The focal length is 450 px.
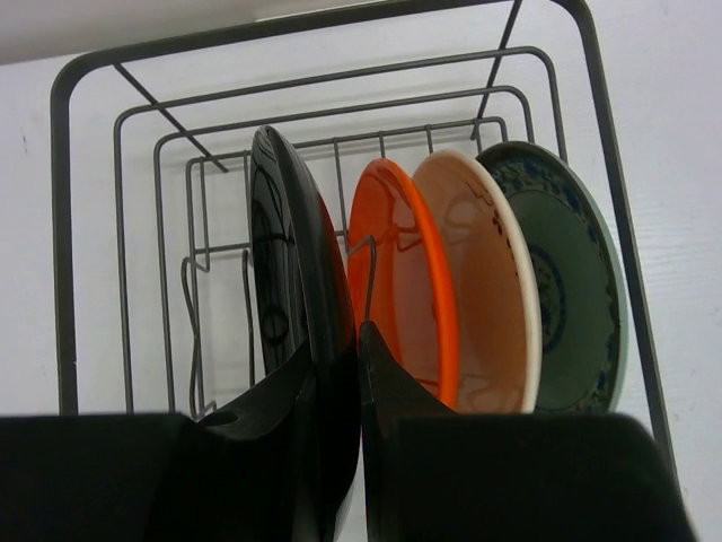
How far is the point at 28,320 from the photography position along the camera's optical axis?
12.54 inches

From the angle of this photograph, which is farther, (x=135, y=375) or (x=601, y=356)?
(x=135, y=375)

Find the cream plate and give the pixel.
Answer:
[485, 288]

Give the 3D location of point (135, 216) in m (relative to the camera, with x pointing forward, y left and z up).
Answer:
(0.318, 0.163, 0.042)

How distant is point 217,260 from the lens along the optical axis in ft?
1.016

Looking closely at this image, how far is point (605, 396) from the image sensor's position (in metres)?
0.162

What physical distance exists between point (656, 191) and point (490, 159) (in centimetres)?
14.4

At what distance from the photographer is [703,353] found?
0.274m

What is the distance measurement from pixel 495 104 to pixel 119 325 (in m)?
0.303

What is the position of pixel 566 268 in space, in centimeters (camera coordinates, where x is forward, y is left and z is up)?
(18.5, -8.5, 0.3)

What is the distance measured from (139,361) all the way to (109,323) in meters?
0.035

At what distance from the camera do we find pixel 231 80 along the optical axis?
321 millimetres

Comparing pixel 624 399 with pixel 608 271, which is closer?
pixel 608 271

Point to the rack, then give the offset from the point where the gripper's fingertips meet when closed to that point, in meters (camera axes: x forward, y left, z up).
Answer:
(62, 226), offset (0.054, 0.133, 0.041)

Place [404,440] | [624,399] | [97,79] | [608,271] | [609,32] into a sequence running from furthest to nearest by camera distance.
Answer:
[97,79] → [609,32] → [624,399] → [608,271] → [404,440]

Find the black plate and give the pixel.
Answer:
[288, 254]

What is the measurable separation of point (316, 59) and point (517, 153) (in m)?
0.186

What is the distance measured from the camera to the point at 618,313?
0.158 meters

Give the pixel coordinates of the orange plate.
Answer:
(395, 283)

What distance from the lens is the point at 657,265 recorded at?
28.2 centimetres

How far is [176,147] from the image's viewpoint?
32.1cm

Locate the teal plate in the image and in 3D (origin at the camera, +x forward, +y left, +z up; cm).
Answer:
(570, 283), at (18.4, -8.6, -0.4)
